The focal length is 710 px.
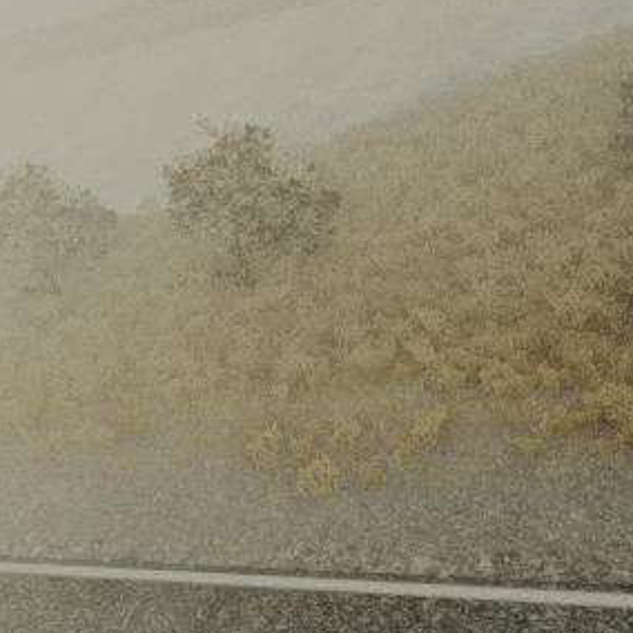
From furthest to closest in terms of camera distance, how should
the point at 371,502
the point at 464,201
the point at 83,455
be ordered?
the point at 464,201, the point at 83,455, the point at 371,502

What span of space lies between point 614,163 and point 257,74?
15.8 m

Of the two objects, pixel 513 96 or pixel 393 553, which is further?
pixel 513 96

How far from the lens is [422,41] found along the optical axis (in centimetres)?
2503

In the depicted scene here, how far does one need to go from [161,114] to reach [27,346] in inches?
547

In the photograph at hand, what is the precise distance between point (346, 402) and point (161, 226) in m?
8.31

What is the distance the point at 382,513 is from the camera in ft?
32.9

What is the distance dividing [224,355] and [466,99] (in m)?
9.94

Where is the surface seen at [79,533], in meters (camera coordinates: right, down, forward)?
(-3.78, 3.43, 10.86)

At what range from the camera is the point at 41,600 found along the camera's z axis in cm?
980

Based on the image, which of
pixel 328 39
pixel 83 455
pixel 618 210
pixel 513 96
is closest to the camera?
pixel 83 455

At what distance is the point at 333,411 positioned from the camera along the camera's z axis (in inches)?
464

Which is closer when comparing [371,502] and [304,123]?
[371,502]

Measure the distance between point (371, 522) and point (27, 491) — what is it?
6.04 m

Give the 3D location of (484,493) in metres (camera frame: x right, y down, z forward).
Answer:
(2.23, 2.41, 9.94)

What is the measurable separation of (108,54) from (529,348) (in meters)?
29.6

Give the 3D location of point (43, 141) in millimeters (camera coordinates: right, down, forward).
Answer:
(-10987, -6993, 27595)

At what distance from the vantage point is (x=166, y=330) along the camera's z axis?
14.6 m

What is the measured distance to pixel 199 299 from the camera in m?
14.9

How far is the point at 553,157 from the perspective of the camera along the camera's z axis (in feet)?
53.7

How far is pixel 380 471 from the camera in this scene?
10.3 meters

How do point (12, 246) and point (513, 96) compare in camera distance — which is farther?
point (513, 96)

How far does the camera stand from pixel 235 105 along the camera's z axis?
2504cm
